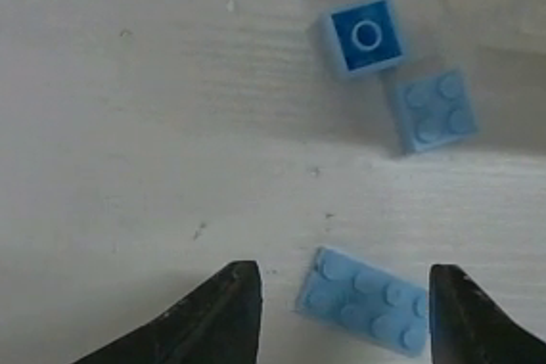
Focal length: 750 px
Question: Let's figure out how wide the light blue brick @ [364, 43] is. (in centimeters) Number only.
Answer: 1.7

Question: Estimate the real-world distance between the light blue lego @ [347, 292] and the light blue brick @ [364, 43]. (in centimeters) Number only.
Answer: 5.7

